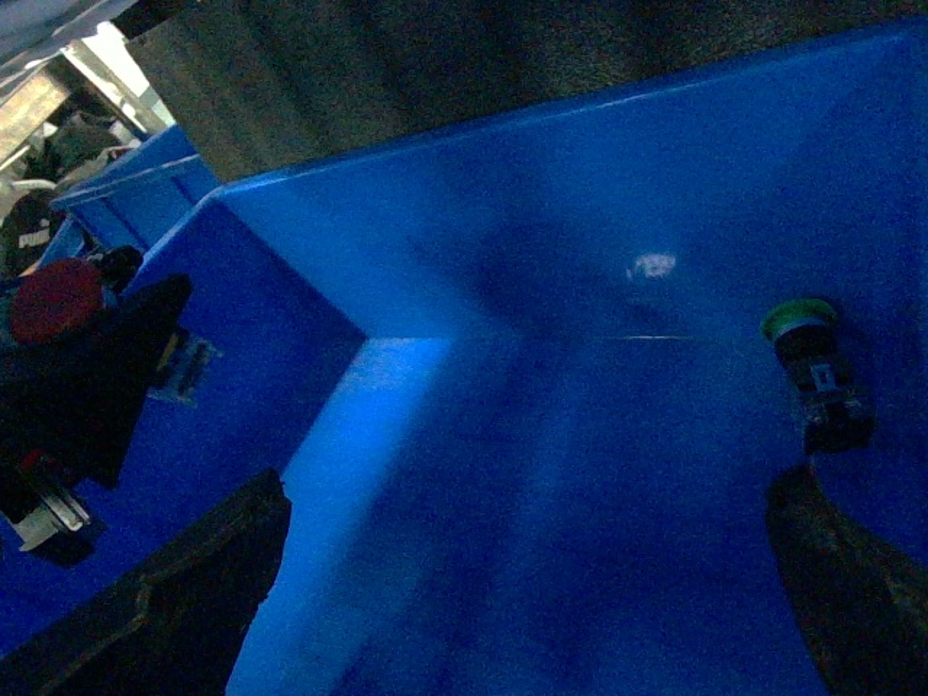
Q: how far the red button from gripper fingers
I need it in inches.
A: 8.6 inches
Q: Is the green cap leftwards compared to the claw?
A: no
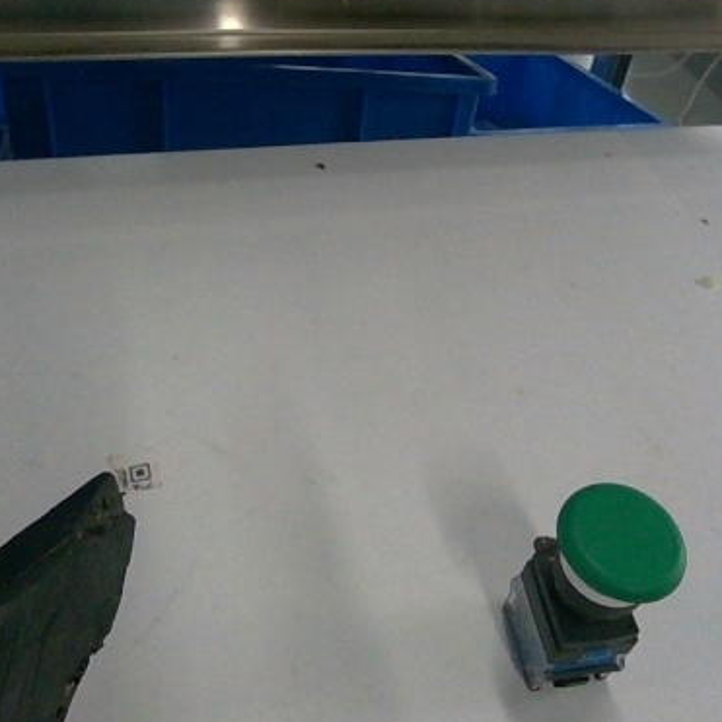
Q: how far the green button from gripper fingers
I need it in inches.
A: 5.3 inches
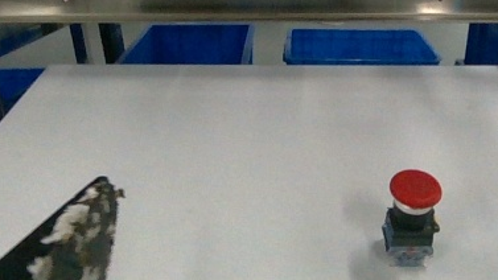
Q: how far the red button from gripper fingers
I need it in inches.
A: 12.2 inches
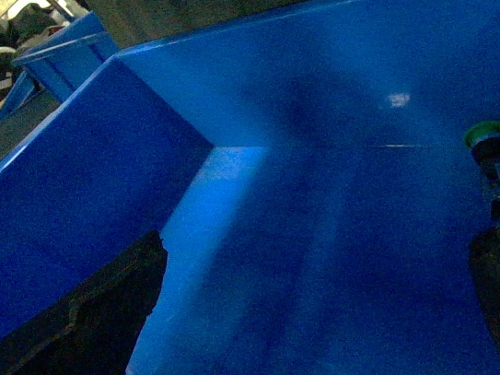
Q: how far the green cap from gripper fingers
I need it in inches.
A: 10.5 inches
